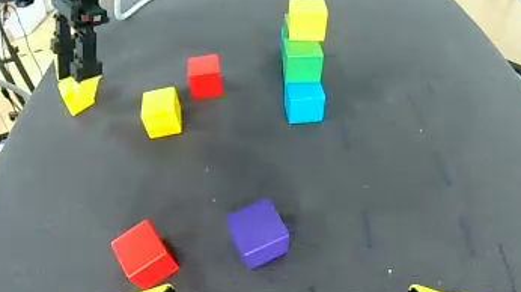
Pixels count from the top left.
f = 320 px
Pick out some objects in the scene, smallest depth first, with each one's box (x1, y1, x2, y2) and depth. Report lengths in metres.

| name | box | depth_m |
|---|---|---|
| red cube | [111, 220, 179, 289] | 0.173 |
| purple cube | [227, 199, 289, 269] | 0.186 |
| yellow cube | [142, 87, 182, 138] | 0.241 |
| green cube | [282, 15, 324, 83] | 0.248 |
| blue cube | [285, 83, 327, 125] | 0.261 |
| yellow cube | [59, 75, 101, 116] | 0.263 |
| red cube | [188, 54, 224, 101] | 0.275 |

